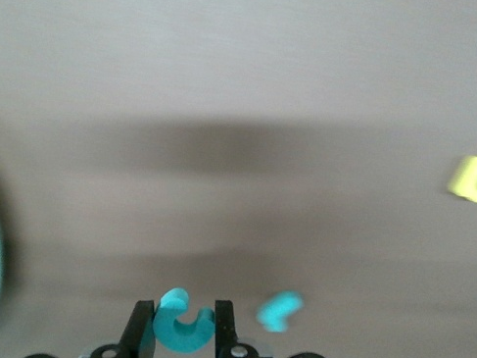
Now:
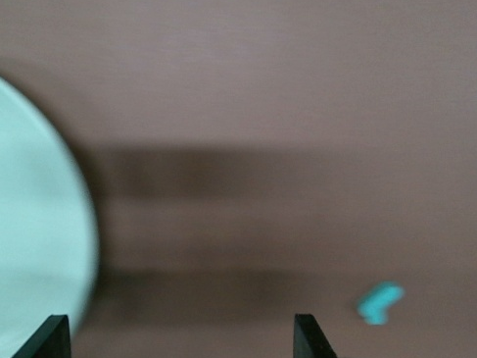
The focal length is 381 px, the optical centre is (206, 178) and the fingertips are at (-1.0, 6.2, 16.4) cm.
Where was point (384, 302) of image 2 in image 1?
[284, 311]
